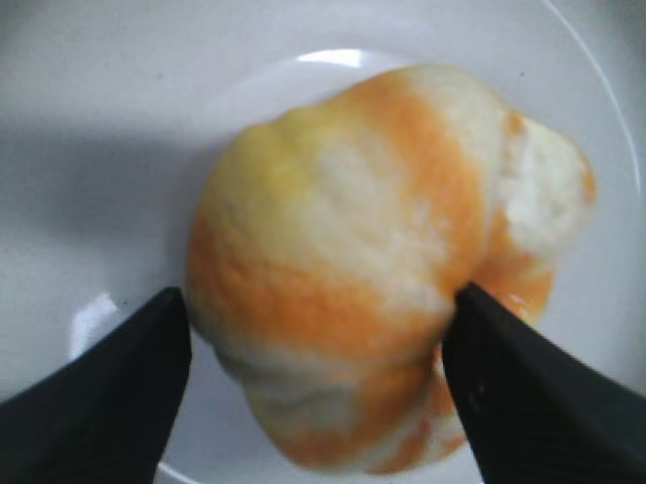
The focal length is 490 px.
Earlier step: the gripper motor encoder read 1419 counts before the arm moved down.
Using depth, how far is the croissant at [363, 252] from point [416, 250], in mm? Roughly is fine. About 12 mm, straight-line.
Answer this for the image: point [54, 155] closer to the camera than point [358, 257]? no
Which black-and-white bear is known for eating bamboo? The giant panda
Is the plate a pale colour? Yes, it's pale.
depth from camera for the croissant at [363, 252]
[mm] Roughly is fine. I'd say 97 mm.
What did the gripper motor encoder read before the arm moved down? It read 1419 counts.
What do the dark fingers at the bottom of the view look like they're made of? They look like they are made of black rubber or plastic.
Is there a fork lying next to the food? No, there is no fork in view.
